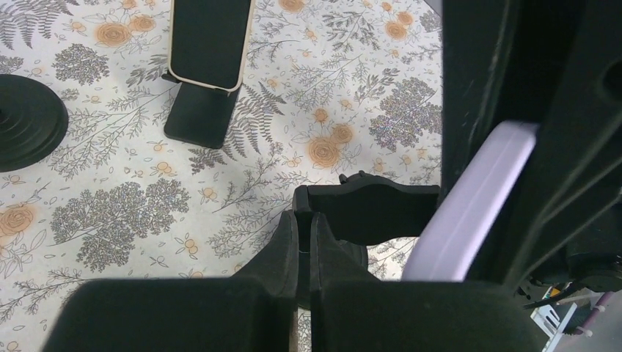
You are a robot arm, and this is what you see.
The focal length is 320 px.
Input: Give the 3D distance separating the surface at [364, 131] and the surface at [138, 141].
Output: Roughly 28.7cm.
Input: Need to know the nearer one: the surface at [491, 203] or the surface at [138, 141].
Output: The surface at [491, 203].
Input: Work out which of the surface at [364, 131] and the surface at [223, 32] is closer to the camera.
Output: The surface at [223, 32].
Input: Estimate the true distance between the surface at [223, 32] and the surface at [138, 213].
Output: Roughly 20.8cm.
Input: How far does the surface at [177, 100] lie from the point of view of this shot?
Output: Roughly 38.5cm.
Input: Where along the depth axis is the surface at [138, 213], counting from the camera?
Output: Roughly 33.5cm.
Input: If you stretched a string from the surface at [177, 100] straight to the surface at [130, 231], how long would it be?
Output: Roughly 16.4cm.
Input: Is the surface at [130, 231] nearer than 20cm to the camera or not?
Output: Nope.
